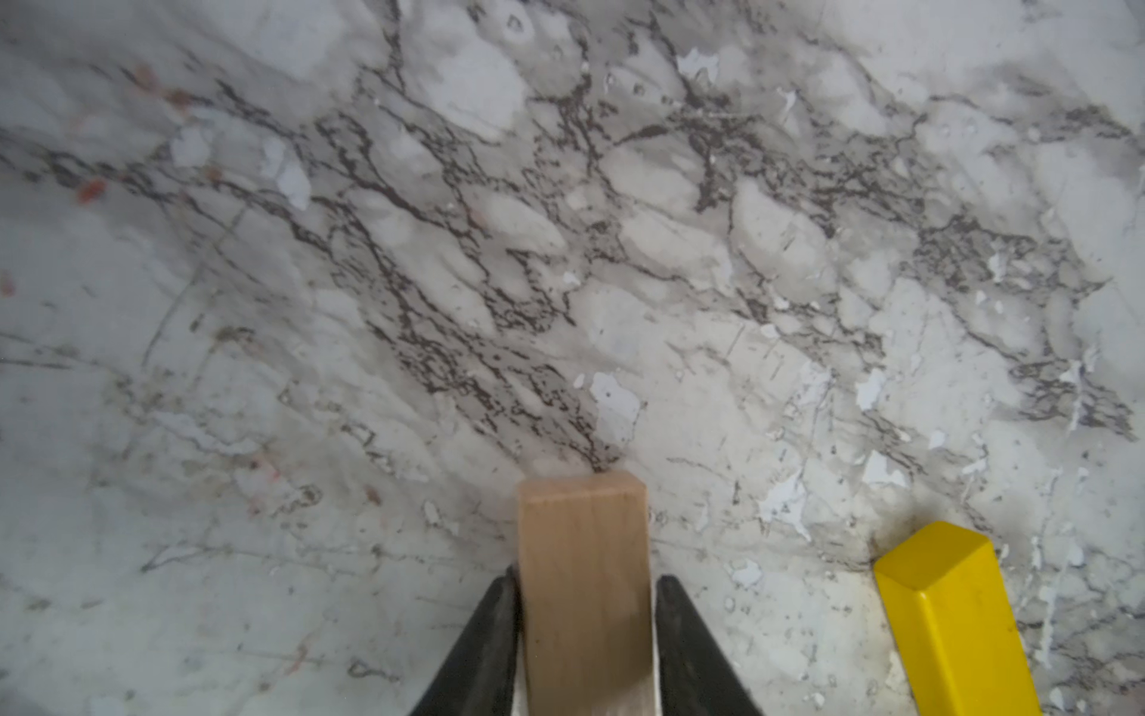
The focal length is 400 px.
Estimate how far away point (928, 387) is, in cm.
13.0
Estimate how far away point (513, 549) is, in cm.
9.8
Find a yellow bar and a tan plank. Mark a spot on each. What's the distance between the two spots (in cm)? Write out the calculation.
Yellow bar: pixel (940, 575), depth ≈ 11.2 cm
Tan plank: pixel (582, 520), depth ≈ 8.4 cm
Gap across the image ≈ 10.4 cm
Depth gap = 11.2 - 8.4 = 2.8 cm
Distance = √(gap across the image² + depth gap²) = √(10.4² + 2.8²) = 10.8 cm
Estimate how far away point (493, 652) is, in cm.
7.1
